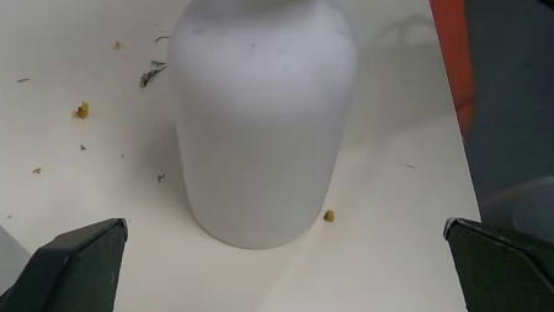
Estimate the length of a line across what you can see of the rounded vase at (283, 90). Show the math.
Real span ≈ 7.0 cm
Opposite edges: (173, 108), (355, 79)
Span in the image = √((355 - 173)² + (108 - 79)²) = 184 px
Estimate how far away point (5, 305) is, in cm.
6.6
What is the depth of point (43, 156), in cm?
27.4
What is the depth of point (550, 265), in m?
0.07
